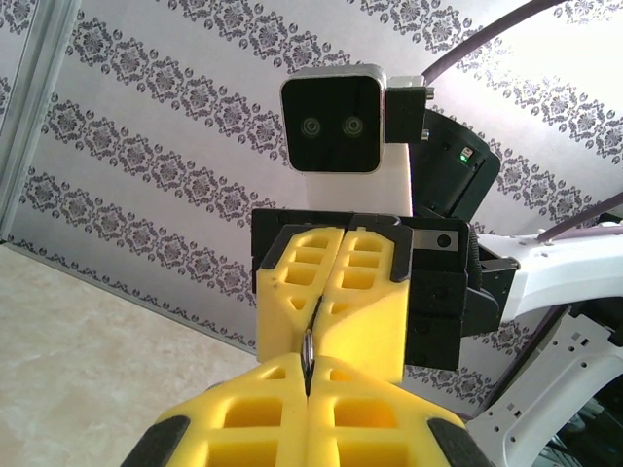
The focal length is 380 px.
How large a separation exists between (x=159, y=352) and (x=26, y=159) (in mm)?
401

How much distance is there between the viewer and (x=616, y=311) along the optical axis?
0.379m

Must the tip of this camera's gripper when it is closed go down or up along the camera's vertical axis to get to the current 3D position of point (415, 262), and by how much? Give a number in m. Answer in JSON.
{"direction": "up", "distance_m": 0.022}

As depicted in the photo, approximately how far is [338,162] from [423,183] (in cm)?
8.2

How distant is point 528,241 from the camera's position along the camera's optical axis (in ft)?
1.069

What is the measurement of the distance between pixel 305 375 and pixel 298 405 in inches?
0.53

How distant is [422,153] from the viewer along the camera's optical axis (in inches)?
9.02

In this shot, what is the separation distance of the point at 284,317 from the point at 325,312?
1.3 centimetres

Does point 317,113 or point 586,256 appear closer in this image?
point 317,113

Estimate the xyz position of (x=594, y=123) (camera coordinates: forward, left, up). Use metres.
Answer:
(0.649, -0.496, 0.195)

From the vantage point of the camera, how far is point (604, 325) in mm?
389

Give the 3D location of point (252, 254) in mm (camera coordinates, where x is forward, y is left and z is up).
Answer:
(190, 26, -9)

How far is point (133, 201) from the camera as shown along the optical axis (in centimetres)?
66.8

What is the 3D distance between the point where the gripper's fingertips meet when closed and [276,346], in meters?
0.026

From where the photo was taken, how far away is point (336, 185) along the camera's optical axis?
0.183 meters

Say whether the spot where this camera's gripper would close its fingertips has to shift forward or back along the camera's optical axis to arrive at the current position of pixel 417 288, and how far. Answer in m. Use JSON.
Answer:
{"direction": "forward", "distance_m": 0.079}

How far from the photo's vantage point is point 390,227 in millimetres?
156

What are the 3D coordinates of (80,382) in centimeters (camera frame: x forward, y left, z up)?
(44.4, 26.3, -17.1)

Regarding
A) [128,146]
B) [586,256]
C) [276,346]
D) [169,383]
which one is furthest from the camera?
[128,146]

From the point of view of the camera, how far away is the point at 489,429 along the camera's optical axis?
1.430ft

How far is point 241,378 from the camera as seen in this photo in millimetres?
78

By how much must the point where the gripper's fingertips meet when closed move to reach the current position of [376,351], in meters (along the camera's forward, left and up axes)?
(0.021, -0.021, 0.000)

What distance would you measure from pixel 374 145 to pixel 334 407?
0.394 ft

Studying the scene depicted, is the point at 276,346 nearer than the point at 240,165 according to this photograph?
Yes

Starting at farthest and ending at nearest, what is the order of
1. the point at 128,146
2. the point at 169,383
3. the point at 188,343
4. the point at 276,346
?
the point at 128,146, the point at 188,343, the point at 169,383, the point at 276,346

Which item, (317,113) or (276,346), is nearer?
(276,346)

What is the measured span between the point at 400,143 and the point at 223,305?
61.8 centimetres
